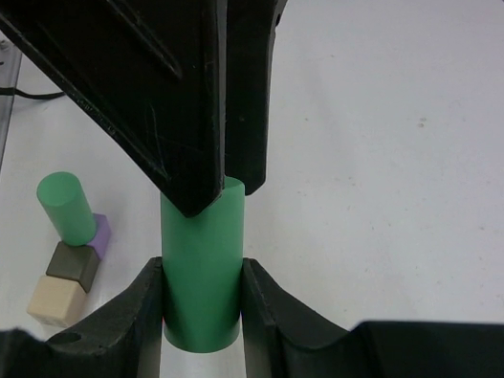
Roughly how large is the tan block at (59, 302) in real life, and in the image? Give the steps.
True span ≈ 3.7 cm
Edge pixels: (32, 295), (81, 308)
Span in the image = √((81 - 32)² + (308 - 295)²) = 51 px
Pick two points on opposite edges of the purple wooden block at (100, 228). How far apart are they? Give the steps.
True span ≈ 3.1 cm
Edge pixels: (96, 252), (104, 215)
Span in the image = √((104 - 96)² + (252 - 215)²) = 38 px
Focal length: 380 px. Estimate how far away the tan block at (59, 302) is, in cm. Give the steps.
Distance = focal length × true span / span in the image = 380 × 3.7 / 51 = 27.6 cm
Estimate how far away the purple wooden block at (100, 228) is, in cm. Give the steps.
Distance = focal length × true span / span in the image = 380 × 3.1 / 38 = 31.0 cm
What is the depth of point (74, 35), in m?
0.095
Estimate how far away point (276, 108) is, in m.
0.439
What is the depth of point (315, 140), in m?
0.416
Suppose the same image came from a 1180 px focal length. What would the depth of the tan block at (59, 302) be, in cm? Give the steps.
Distance = focal length × true span / span in the image = 1180 × 3.7 / 51 = 85.6 cm
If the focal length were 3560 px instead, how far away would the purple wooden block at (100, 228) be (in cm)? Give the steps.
Distance = focal length × true span / span in the image = 3560 × 3.1 / 38 = 290.4 cm
